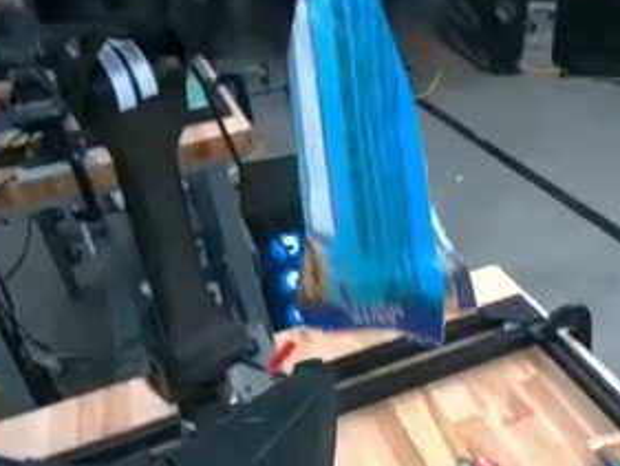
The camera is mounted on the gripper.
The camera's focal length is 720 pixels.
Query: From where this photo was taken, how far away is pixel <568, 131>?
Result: Looks like 358 centimetres.
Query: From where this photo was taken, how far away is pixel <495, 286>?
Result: Looks like 90 centimetres.
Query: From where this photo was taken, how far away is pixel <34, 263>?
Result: Looks like 295 centimetres.
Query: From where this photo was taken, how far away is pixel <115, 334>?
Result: Looks like 240 centimetres.
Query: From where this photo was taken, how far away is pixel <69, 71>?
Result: Looks like 53 centimetres.
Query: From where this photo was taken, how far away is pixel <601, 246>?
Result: Looks like 254 centimetres.
